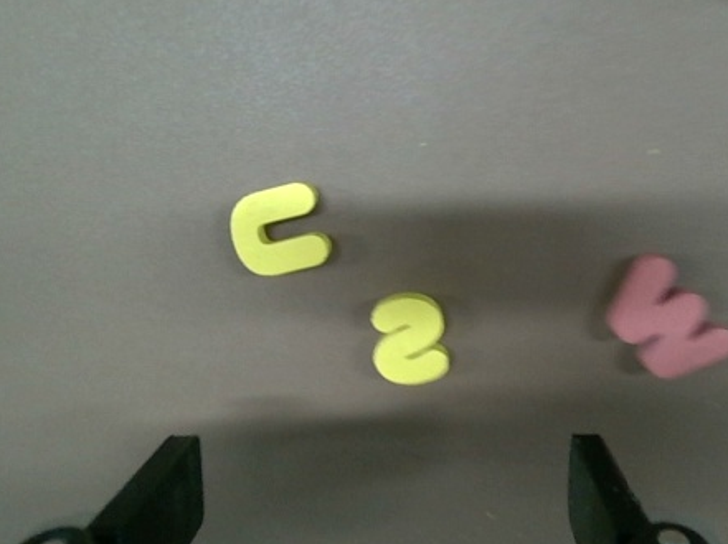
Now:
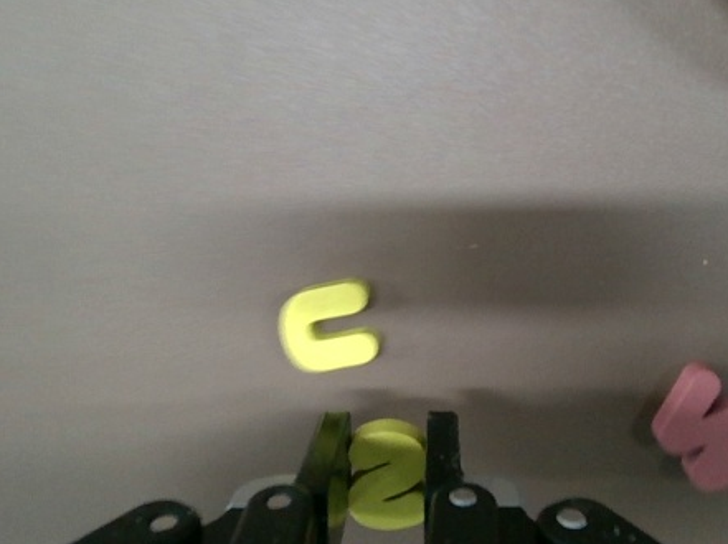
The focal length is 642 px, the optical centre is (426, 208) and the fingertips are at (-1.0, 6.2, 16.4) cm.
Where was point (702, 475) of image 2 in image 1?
[660, 363]
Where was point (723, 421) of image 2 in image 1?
[678, 308]
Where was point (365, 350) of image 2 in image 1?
[317, 251]
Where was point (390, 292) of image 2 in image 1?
[339, 193]
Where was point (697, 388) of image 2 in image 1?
[651, 277]
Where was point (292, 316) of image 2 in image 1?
[242, 219]
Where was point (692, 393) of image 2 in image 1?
[646, 283]
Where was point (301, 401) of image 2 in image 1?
[256, 307]
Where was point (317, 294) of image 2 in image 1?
[265, 196]
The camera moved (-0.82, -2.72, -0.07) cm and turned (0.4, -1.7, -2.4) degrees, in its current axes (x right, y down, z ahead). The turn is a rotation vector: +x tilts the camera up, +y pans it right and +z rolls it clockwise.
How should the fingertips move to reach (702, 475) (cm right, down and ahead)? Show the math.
In image 1: (660, 363)
Lens distortion: small
Without the rotation = (660, 363) rotated by (-0.4, 1.7, 2.4) degrees = (675, 380)
Shift in y = 380 - 475 = -95 px
Pixels from centre = 380 - 208 = 172 px
Depth = (focal length * move down - pixels from centre * move ahead) / shift = (642 * (-2.72) - 172 * (-0.07)) / (-95) = (-1746.24 - (-12.04)) / (-95) = -1734.2 / (-95) = 18.3 cm
Right of the camera: about 8.0 cm
Down from the camera: about 7.7 cm
From the fingertips = (right, down, depth) - fingertips = (8.0, 7.7, 18.3) - (-1.0, 6.2, 16.4) = (9.0, 1.5, 1.9) cm
Between the fingers? no
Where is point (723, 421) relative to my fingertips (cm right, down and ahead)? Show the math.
In image 1: (678, 308)
Lens distortion: small
Without the rotation = (678, 308) rotated by (-0.4, 1.7, 2.4) degrees = (696, 325)
Shift in y = 325 - 421 = -96 px
Pixels from centre = 325 - 208 = 117 px
Depth = (focal length * move down - pixels from centre * move ahead) / shift = (642 * (-2.72) - 117 * (-0.07)) / (-96) = (-1746.24 - (-8.19)) / (-96) = -1738.05 / (-96) = 18.1 cm
Right of the camera: about 8.5 cm
Down from the camera: about 6.1 cm
From the fingertips = (right, down, depth) - fingertips = (8.5, 6.1, 18.1) - (-1.0, 6.2, 16.4) = (9.5, -0.1, 1.7) cm
Between the fingers? no
